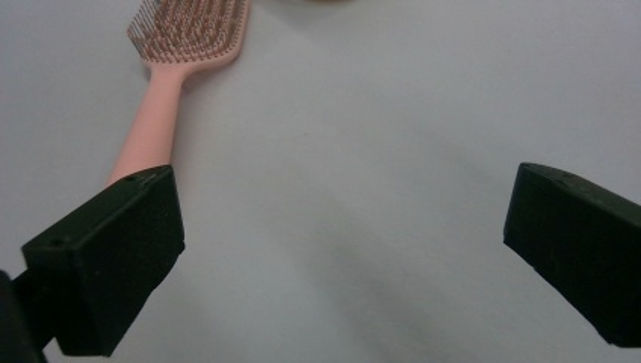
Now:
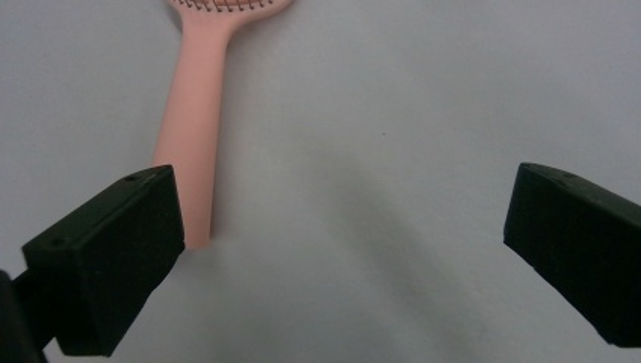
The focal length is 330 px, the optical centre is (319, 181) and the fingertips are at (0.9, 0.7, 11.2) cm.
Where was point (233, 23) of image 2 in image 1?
[188, 68]
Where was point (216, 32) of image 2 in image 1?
[174, 73]
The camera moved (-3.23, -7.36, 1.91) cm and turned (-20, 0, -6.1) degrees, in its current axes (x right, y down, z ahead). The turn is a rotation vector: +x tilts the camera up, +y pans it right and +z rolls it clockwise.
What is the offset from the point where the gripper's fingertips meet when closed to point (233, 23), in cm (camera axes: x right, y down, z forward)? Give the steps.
Match in image 1: (188, 68)
Lens distortion: small
Without the rotation = (188, 68) rotated by (20, 0, 6.1) degrees = (181, -103)
Shift in y = -103 − 23 = -126 px
Pixels from centre = -103 − 181 = -284 px
Depth = (focal length × move down − pixels from centre × move ahead) / shift = (330 × (-7.36) − (-284) × 1.91) / (-126) = (-2428.8 − (-542.44)) / (-126) = -1886.36 / (-126) = 15.0 cm
Right of the camera = (x − centre x) × depth / focal length = (233 − 319) × 15.0 / 330 = -3.9 cm
Down from the camera = (y − centre y) × depth / focal length = (23 − 181) × 15.0 / 330 = -7.2 cm
Offset = (right, down, depth) − fingertips = (-3.9, -7.2, 15.0) − (0.9, 0.7, 11.2) = (-4.8, -7.9, 3.8) cm
Between the fingers? no
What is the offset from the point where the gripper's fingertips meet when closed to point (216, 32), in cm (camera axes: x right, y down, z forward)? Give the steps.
Match in image 1: (174, 73)
Lens distortion: small
Without the rotation = (174, 73) rotated by (20, 0, 6.1) degrees = (164, -98)
Shift in y = -98 − 32 = -130 px
Pixels from centre = -98 − 181 = -279 px
Depth = (focal length × move down − pixels from centre × move ahead) / shift = (330 × (-7.36) − (-279) × 1.91) / (-130) = (-2428.8 − (-532.89)) / (-130) = -1895.91 / (-130) = 14.6 cm
Right of the camera = (x − centre x) × depth / focal length = (216 − 319) × 14.6 / 330 = -4.6 cm
Down from the camera = (y − centre y) × depth / focal length = (32 − 181) × 14.6 / 330 = -6.6 cm
Offset = (right, down, depth) − fingertips = (-4.6, -6.6, 14.6) − (0.9, 0.7, 11.2) = (-5.5, -7.3, 3.4) cm
Between the fingers? no
